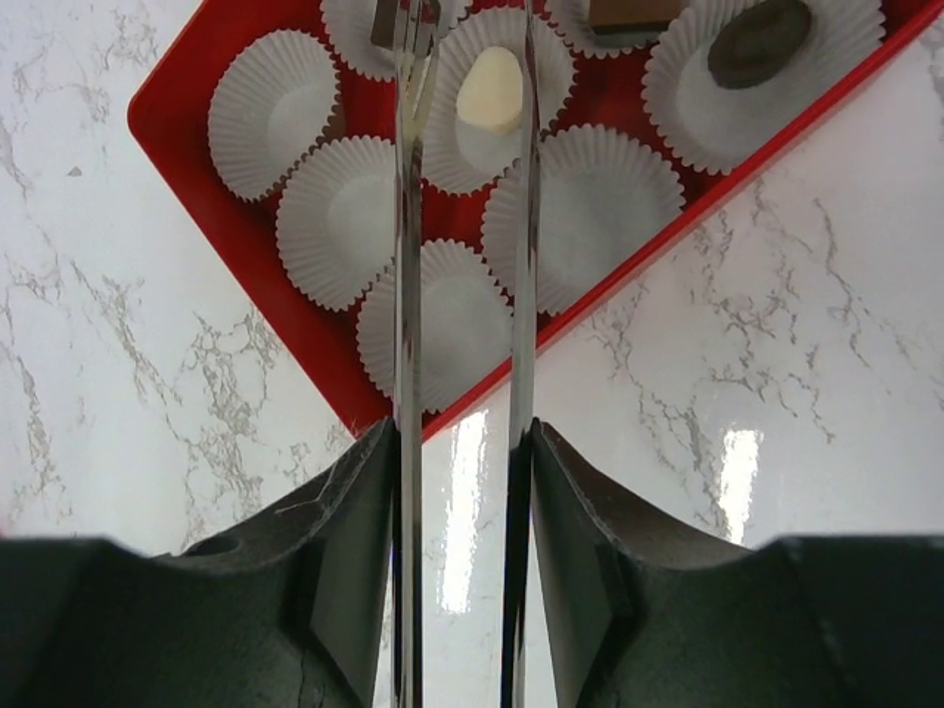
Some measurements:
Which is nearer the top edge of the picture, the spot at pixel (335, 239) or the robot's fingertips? The spot at pixel (335, 239)
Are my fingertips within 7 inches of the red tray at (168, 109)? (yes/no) No
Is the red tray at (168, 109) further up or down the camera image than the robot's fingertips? Up
